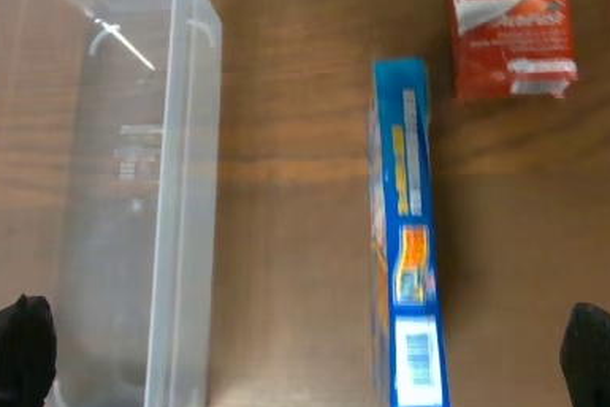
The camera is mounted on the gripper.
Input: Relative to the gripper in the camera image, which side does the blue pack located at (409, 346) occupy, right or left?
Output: Right.
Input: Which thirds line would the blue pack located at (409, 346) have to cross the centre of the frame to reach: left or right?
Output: Left.
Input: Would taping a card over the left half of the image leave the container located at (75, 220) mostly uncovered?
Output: No.
